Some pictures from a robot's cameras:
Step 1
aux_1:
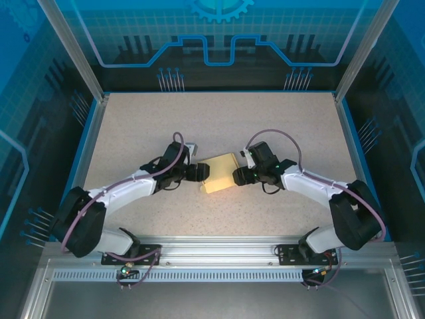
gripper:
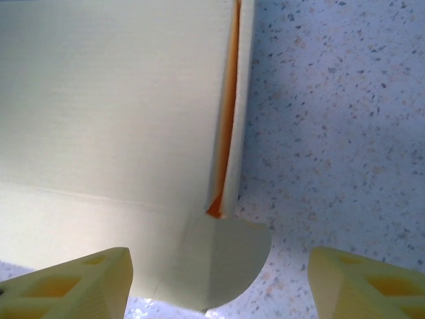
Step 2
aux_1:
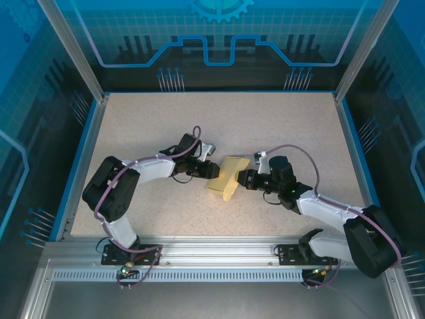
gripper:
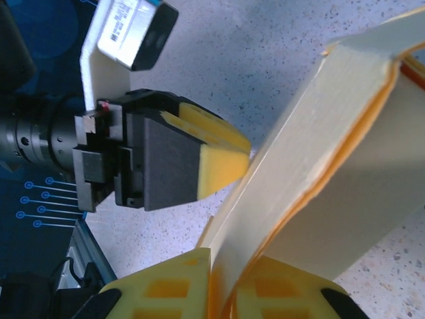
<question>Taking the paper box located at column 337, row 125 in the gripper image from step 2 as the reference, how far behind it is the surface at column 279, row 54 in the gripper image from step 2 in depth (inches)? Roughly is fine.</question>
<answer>8 inches</answer>
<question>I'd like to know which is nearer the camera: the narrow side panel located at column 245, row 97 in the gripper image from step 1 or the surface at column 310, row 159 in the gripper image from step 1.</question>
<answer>The narrow side panel located at column 245, row 97 in the gripper image from step 1</answer>
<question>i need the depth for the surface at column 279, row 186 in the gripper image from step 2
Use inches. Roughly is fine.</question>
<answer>3 inches</answer>
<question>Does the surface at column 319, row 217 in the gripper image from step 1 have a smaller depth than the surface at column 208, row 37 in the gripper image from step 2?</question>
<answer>Yep</answer>
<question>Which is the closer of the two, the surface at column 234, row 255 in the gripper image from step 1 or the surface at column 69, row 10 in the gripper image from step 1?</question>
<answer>The surface at column 234, row 255 in the gripper image from step 1</answer>
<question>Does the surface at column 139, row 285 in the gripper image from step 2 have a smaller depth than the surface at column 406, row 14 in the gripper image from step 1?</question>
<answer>Yep</answer>
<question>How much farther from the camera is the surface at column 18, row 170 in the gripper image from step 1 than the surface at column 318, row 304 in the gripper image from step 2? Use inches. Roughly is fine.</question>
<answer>3 inches</answer>
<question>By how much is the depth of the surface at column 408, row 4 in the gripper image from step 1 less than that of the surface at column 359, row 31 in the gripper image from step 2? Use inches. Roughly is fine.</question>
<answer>2 inches</answer>
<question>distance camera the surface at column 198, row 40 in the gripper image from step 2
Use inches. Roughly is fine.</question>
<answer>15 inches</answer>
